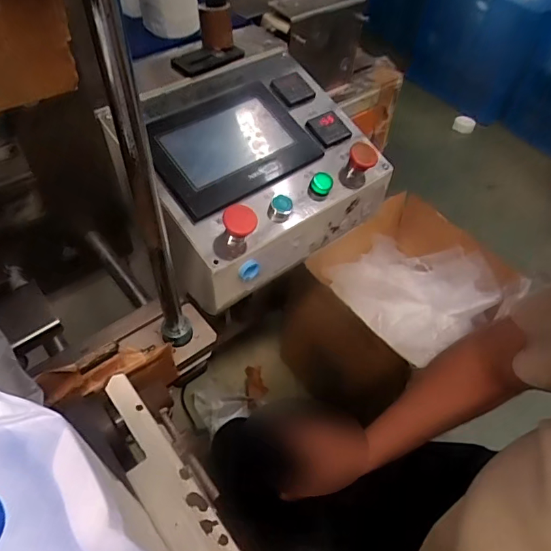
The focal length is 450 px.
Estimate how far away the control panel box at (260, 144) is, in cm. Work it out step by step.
Edge pixels: (179, 287), (385, 158)
Actual size ≈ 33.8 cm
Apparent size = √((385 - 179)² + (287 - 158)²) = 243 px
Distance = focal length × actual size / apparent size = 450 × 33.8 / 243 = 62.6 cm
